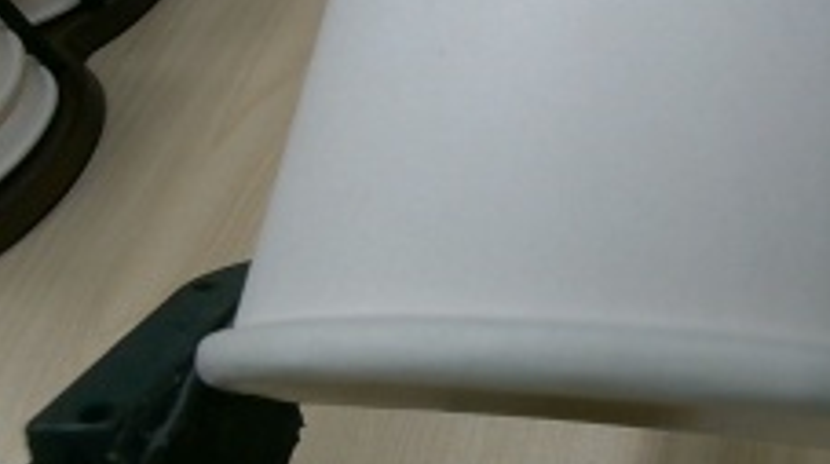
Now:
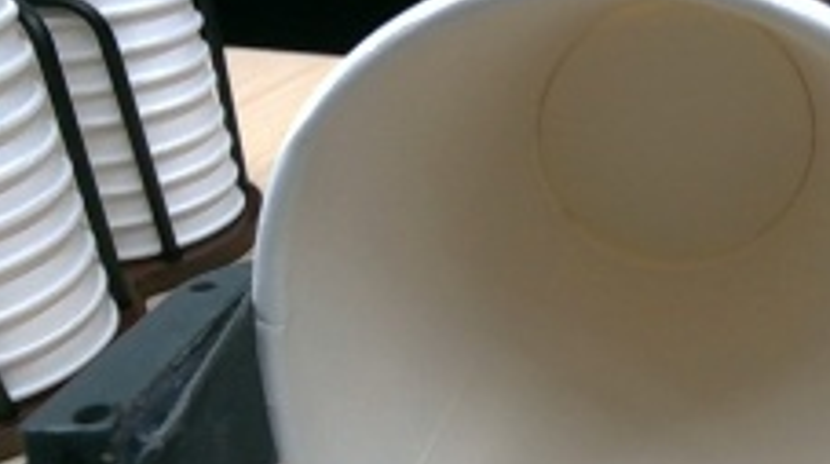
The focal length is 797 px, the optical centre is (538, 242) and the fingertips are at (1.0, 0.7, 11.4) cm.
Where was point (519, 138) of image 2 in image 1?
out of view
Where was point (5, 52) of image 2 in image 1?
out of view
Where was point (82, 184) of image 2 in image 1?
out of view
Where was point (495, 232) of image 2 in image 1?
out of view
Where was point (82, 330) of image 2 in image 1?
[15, 106]
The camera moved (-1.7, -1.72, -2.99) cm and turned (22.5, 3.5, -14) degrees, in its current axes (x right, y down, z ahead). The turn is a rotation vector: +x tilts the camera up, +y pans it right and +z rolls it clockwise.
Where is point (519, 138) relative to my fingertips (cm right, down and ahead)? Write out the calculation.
Match in image 1: out of view, so can't triangulate
Depth by eye: about 11.9 cm
Right of the camera = (x - centre x) * depth / focal length = (519 - 538) * 11.9 / 797 = -0.3 cm
Down from the camera = (y - centre y) * depth / focal length = (138 - 242) * 11.9 / 797 = -1.6 cm
From the fingertips = (right, down, depth) - fingertips = (-0.3, -1.6, 11.9) - (1.0, 0.7, 11.4) = (-1.3, -2.3, 0.5) cm
Between the fingers? no
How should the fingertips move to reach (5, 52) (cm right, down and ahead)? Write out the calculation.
Match in image 1: out of view, so can't triangulate
Depth by eye: about 23.2 cm
Right of the camera: about -15.7 cm
Down from the camera: about -5.6 cm
From the fingertips = (right, down, depth) - fingertips = (-15.7, -5.6, 23.2) - (1.0, 0.7, 11.4) = (-16.7, -6.3, 11.8) cm
Between the fingers? no
